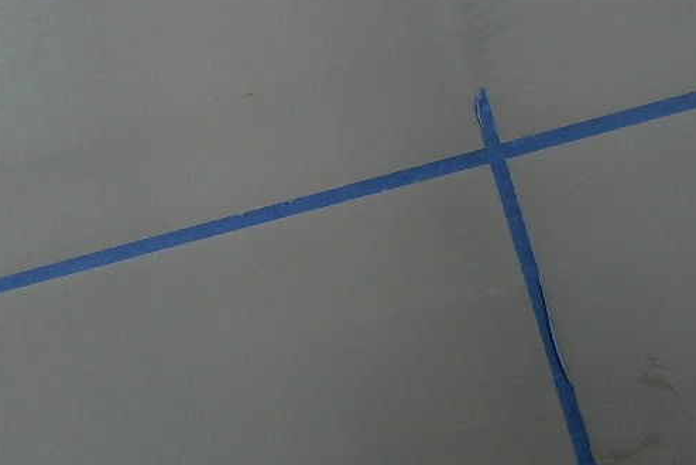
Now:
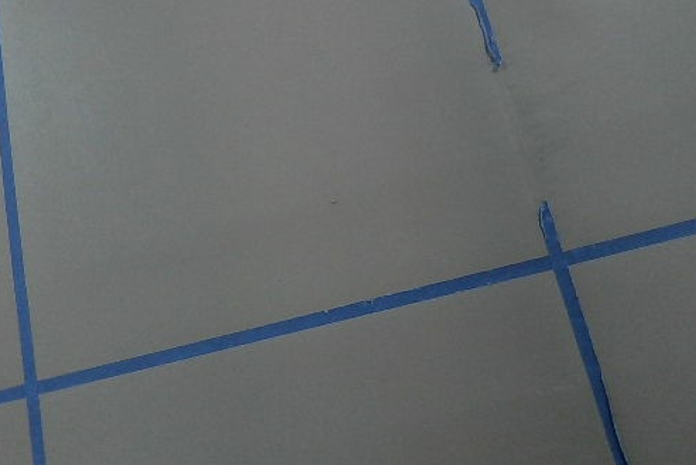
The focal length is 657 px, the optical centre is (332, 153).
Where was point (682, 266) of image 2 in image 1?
[631, 156]
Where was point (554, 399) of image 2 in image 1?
[486, 302]
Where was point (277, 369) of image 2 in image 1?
[188, 278]
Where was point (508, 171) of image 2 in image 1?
[443, 55]
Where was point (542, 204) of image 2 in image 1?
[479, 91]
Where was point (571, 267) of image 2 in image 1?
[508, 161]
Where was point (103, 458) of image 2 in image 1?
[2, 377]
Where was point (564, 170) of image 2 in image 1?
[504, 53]
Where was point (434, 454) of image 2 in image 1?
[357, 363]
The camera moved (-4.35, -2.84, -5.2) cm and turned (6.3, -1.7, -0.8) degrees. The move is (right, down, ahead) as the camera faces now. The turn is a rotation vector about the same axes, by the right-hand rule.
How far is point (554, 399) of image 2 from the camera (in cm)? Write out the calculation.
Match in image 1: (486, 302)
Lens distortion: small
Without the rotation = (486, 302) rotated by (-6.3, 1.7, 0.8) degrees = (509, 384)
Parallax in x = 509 - 554 = -45 px
Pixels from centre = 509 - 332 = 177 px
Depth = (focal length × move right - pixels from centre × move ahead) / parallax = (657 × (-4.35) - 177 × (-5.2)) / (-45) = (-2857.95 - (-920.4)) / (-45) = -1937.55 / (-45) = 43.1 cm
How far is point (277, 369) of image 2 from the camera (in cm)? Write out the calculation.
Match in image 1: (188, 278)
Lens distortion: small
Without the rotation = (188, 278) rotated by (-6.3, 1.7, 0.8) degrees = (202, 352)
Parallax in x = 202 - 277 = -75 px
Pixels from centre = 202 - 332 = -130 px
Depth = (focal length × move right - pixels from centre × move ahead) / parallax = (657 × (-4.35) - (-130) × (-5.2)) / (-75) = (-2857.95 - 676) / (-75) = -3533.95 / (-75) = 47.1 cm
